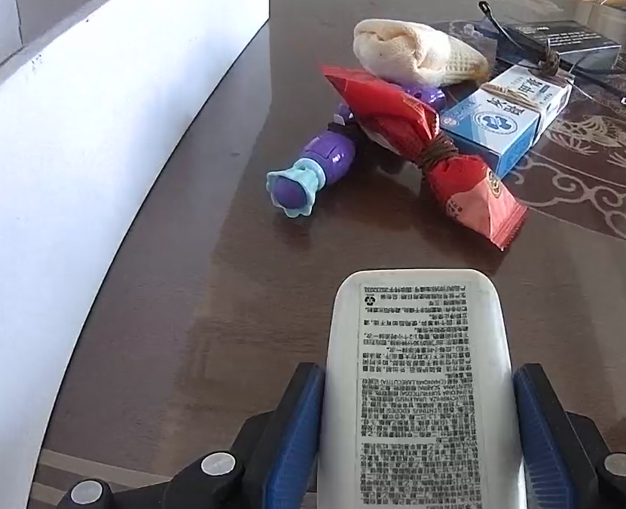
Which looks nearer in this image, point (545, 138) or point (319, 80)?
point (545, 138)

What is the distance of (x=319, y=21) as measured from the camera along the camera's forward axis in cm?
39.8

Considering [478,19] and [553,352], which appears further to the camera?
[478,19]

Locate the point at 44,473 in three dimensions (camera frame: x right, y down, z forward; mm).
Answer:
(-103, 76, 135)

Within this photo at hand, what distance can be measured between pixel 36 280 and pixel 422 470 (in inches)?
5.35

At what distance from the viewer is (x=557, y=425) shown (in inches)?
3.17

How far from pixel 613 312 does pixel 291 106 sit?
0.219 m

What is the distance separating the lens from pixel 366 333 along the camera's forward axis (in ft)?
0.401

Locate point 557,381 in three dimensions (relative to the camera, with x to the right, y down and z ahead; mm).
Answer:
(88, 48, 150)

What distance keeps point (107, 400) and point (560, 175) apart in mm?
250

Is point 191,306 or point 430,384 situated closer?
point 430,384

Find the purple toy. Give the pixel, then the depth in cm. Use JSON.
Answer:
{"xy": [318, 159], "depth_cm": 21.0}

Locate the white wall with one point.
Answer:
(13, 155)

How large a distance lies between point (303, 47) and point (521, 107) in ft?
0.626

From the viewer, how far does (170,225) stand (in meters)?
0.215

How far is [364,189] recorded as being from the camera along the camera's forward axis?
22.6 centimetres

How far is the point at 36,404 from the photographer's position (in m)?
0.140

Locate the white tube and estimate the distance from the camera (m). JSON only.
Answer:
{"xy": [423, 428], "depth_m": 0.103}

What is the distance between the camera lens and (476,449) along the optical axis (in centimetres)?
9.7

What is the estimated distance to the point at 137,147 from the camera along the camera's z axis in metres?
0.210
